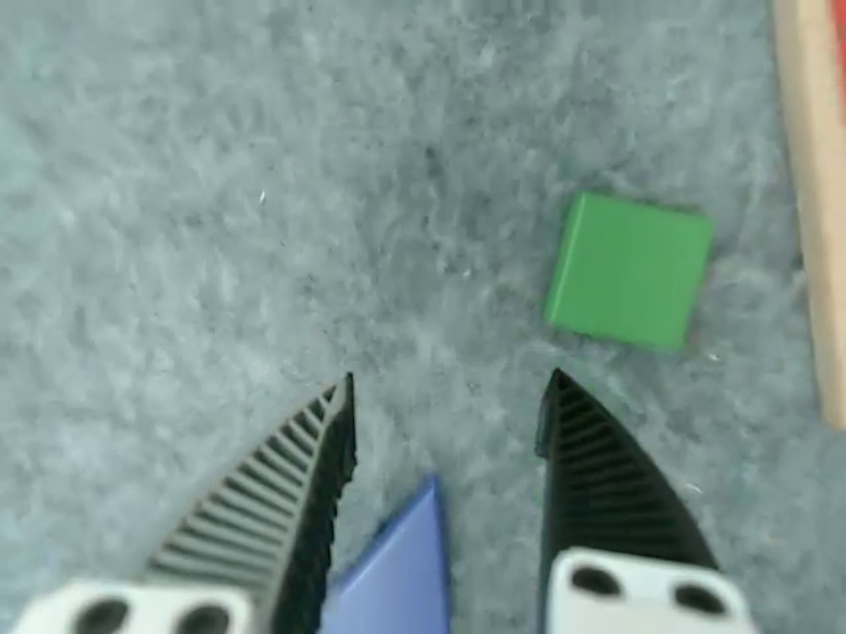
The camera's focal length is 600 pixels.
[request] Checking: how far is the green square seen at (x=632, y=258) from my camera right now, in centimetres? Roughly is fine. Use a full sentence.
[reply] In camera coordinates, the green square seen at (x=632, y=258) has a depth of 15 cm.
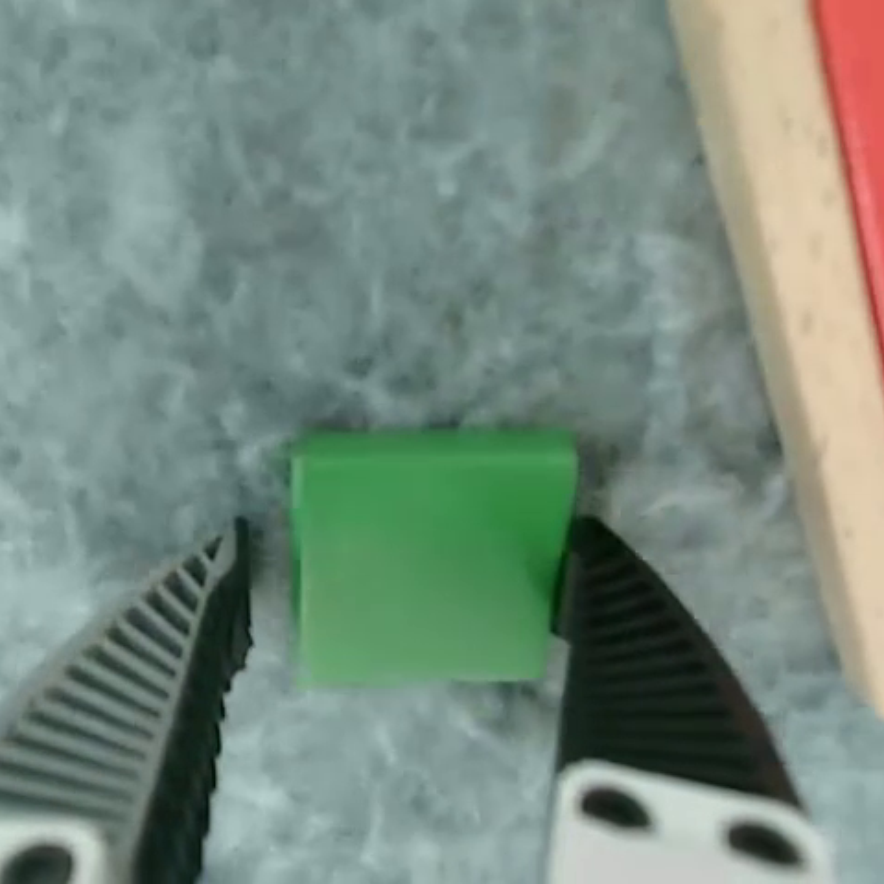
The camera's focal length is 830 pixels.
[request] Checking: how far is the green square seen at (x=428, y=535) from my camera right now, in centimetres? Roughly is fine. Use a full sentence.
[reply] In camera coordinates, the green square seen at (x=428, y=535) has a depth of 11 cm.
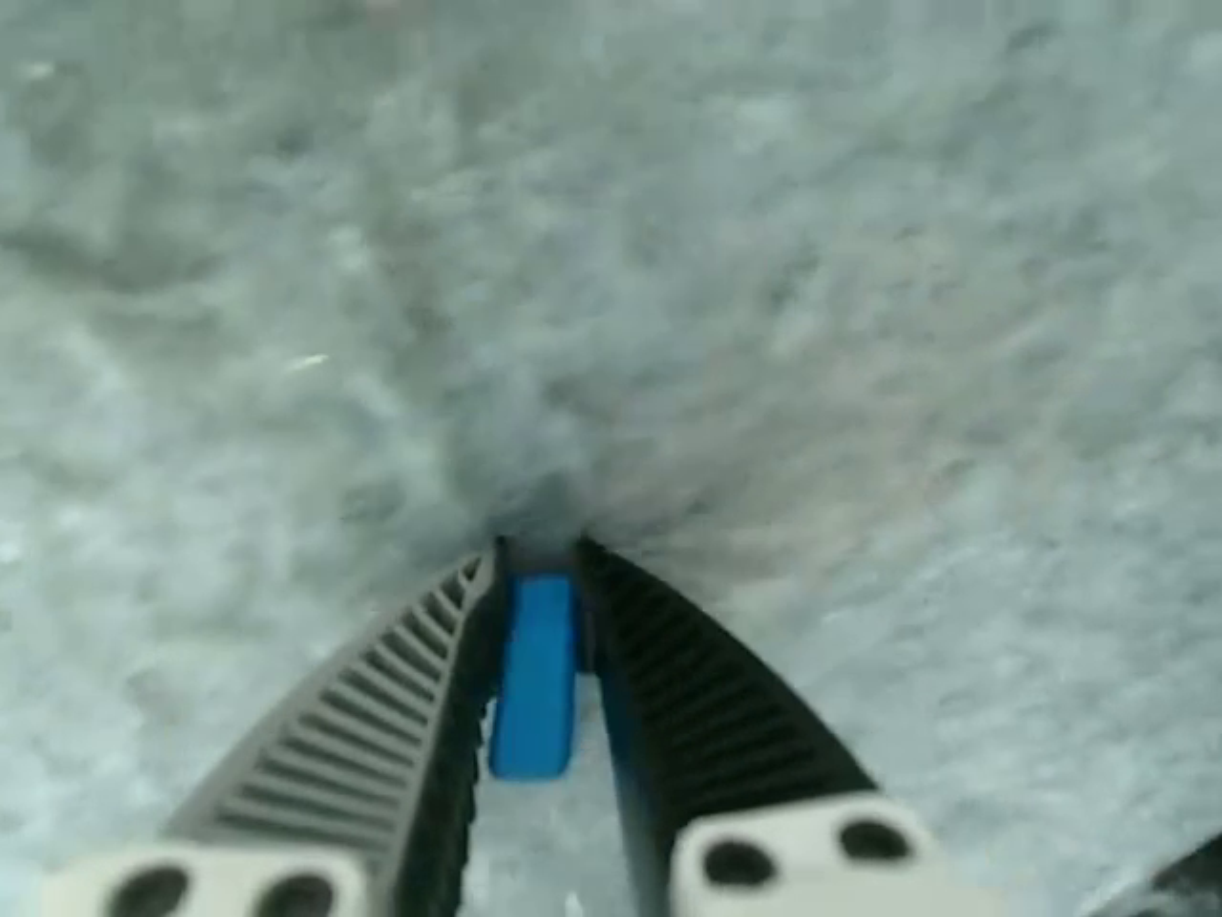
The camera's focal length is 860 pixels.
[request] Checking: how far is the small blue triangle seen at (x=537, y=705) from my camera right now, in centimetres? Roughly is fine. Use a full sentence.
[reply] In camera coordinates, the small blue triangle seen at (x=537, y=705) has a depth of 10 cm.
